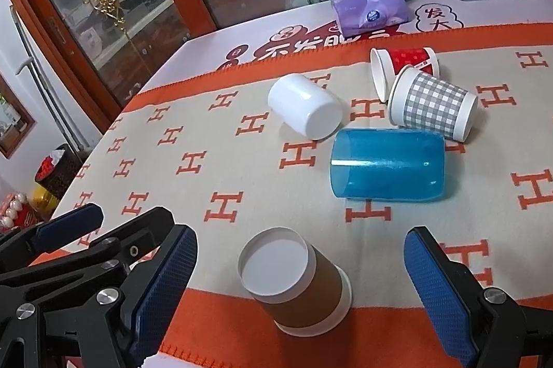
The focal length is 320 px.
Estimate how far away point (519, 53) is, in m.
0.40
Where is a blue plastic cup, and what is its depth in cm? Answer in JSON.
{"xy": [383, 165], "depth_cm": 27.9}
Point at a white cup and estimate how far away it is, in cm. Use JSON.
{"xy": [305, 106], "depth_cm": 38.4}
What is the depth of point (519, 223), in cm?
23.8
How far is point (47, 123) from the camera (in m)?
1.31
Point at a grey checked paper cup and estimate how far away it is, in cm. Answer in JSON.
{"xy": [423, 101], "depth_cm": 31.4}
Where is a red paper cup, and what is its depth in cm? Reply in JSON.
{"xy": [385, 61], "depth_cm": 37.4}
